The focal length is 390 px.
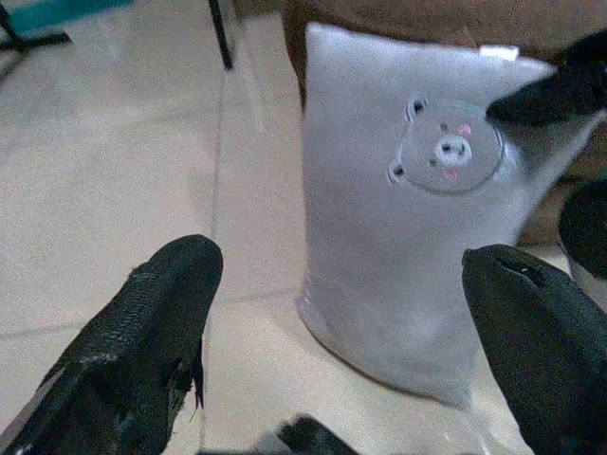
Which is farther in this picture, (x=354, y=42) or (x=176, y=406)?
(x=354, y=42)

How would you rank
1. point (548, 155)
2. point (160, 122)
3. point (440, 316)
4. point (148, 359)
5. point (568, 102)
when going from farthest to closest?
point (160, 122), point (440, 316), point (548, 155), point (568, 102), point (148, 359)

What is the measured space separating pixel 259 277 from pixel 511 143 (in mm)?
451

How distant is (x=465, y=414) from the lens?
489 mm

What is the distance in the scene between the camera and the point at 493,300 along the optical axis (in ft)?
0.28

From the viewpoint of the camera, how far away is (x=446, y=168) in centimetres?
30.8

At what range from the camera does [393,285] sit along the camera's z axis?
1.272 feet

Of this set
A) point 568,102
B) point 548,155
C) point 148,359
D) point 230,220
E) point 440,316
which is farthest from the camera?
point 230,220

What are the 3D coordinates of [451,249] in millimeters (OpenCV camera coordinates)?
(125, 19, 340)

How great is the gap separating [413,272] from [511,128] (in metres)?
0.15

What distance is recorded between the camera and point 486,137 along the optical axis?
0.29m

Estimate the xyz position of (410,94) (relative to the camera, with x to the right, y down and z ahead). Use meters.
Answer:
(0.082, -0.111, 0.317)

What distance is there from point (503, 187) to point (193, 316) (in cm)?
28.7

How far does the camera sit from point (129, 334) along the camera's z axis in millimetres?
62

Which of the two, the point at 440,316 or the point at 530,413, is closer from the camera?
the point at 530,413

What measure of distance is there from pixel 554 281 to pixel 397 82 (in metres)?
0.28

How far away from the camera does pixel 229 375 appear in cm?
55.0

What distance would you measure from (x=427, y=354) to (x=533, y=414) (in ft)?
1.28

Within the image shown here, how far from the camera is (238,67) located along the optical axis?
3.492ft

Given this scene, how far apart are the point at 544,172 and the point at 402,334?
21.8cm

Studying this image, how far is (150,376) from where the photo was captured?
6.6 centimetres

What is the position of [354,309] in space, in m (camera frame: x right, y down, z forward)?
(0.050, 0.093, 0.442)
